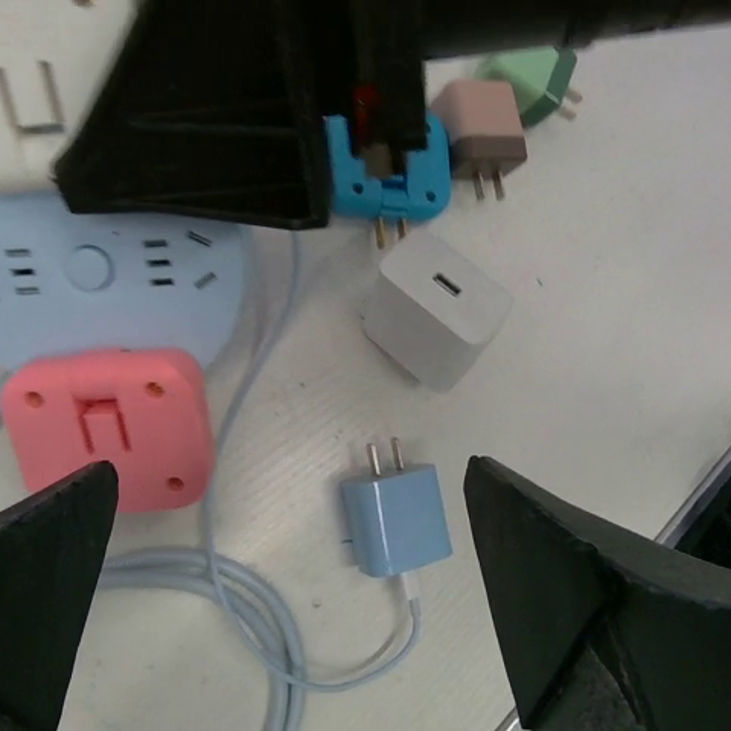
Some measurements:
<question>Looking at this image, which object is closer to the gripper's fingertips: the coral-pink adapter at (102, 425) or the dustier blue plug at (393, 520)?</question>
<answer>The coral-pink adapter</answer>
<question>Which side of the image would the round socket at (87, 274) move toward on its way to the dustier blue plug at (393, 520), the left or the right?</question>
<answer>Right</answer>
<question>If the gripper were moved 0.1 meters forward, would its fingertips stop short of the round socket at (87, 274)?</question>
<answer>No</answer>
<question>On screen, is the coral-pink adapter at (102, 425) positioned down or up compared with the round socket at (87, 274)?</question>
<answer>Down</answer>
